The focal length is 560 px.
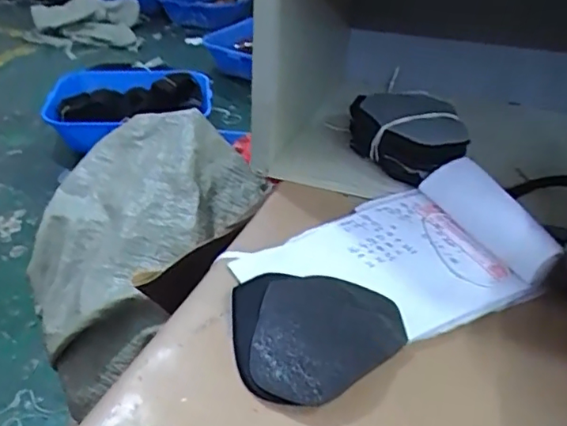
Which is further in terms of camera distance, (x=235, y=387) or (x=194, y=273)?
(x=194, y=273)

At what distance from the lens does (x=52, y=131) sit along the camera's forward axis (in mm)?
1769

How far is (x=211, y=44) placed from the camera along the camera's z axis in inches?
82.21

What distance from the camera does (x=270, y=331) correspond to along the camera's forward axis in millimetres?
371

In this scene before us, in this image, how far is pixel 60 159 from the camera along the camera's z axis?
1.716 metres

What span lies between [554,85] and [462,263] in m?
0.325

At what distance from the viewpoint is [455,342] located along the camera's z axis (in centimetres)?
39.0

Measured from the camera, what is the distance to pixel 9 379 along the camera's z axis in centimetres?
115.9

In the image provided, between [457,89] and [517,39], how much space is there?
105 mm

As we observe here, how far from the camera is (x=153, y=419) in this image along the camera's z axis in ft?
1.070

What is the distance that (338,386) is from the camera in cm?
33.9

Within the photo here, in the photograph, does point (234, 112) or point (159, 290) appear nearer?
point (159, 290)

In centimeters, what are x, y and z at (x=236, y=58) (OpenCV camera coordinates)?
(-17.1, -56.6, 203.7)

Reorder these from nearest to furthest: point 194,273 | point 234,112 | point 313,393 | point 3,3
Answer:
point 313,393 < point 194,273 < point 234,112 < point 3,3

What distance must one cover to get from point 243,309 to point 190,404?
0.255 ft

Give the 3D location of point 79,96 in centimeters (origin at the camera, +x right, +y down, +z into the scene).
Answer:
(-63.9, -36.3, 172.0)

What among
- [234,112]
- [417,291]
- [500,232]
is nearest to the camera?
[417,291]

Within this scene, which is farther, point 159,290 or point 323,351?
point 159,290

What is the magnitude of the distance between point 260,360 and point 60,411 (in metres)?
0.943

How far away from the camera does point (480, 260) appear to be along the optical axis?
0.442 meters

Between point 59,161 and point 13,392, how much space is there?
791 millimetres

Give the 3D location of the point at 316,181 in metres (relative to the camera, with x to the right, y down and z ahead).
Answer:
(0.032, -0.031, 0.551)

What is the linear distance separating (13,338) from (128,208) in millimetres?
589
